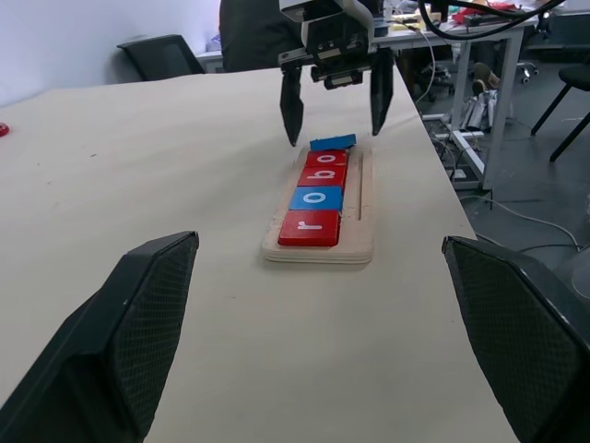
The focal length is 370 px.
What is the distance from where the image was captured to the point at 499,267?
0.246ft

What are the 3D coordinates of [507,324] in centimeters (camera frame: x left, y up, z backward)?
(-4.3, -2.0, -7.3)

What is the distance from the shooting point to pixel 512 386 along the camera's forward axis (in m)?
0.071

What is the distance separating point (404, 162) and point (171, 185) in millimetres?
190

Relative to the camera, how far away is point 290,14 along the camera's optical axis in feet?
0.911

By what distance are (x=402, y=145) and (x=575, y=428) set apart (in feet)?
0.907

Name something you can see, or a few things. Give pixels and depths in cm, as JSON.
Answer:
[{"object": "little", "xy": [334, 142], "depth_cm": 29.7}]

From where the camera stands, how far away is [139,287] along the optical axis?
0.066 m

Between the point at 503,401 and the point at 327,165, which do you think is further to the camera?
the point at 327,165

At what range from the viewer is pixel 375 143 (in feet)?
1.047

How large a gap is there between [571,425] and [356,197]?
0.184 meters

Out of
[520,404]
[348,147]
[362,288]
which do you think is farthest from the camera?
[348,147]

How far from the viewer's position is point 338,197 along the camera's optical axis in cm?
23.1

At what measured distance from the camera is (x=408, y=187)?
0.834 ft

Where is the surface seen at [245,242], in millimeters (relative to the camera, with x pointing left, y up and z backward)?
(30, -11, -222)

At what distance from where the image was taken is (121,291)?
6.5 centimetres

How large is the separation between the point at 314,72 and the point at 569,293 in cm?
29.0

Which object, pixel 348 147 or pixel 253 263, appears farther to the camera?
pixel 348 147
